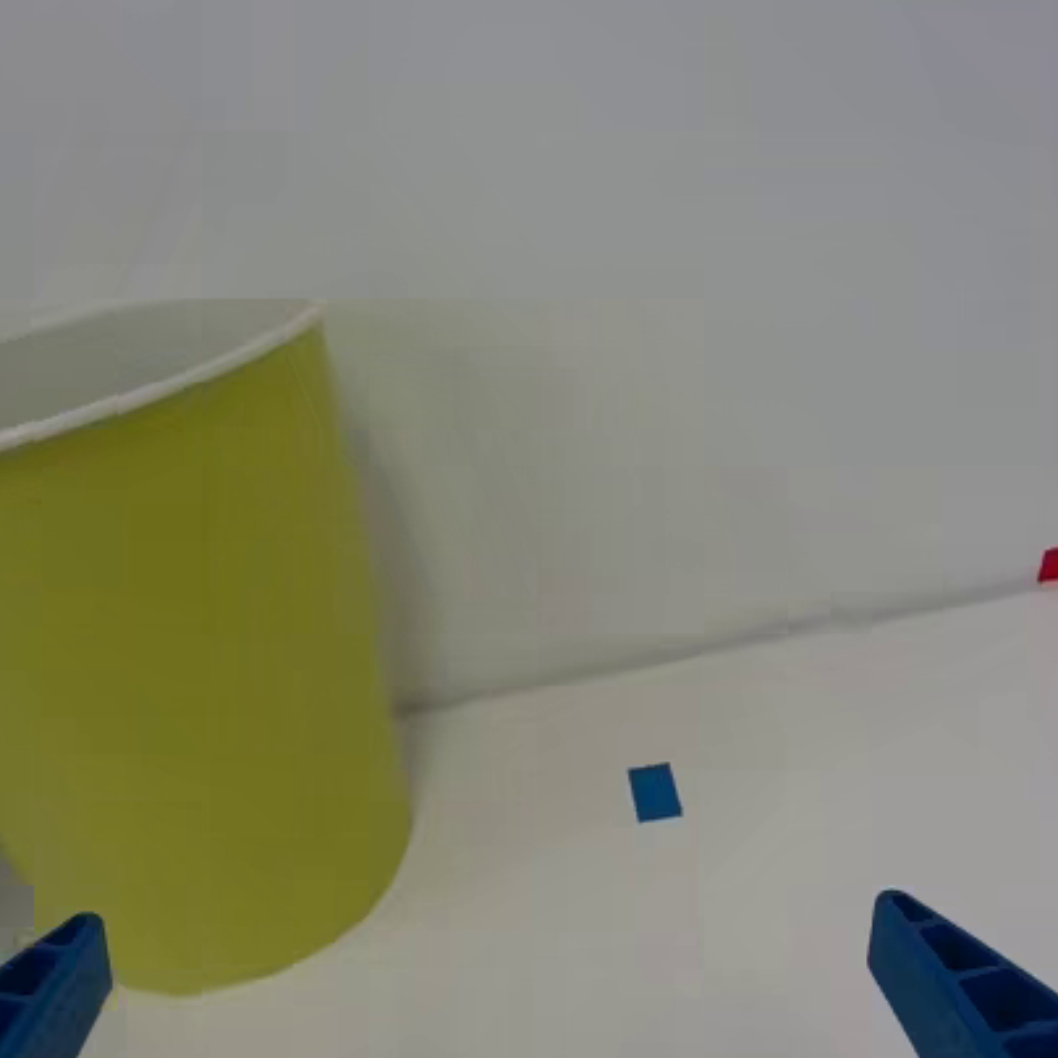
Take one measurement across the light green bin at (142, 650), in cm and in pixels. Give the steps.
True span ≈ 28.5 cm
Edges: (75, 320), (179, 993)
Span in pixels = √((179 - 75)² + (993 - 320)²) = 681 px
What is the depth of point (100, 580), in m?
0.303
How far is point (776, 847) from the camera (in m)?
0.409
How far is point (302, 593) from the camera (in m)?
0.352
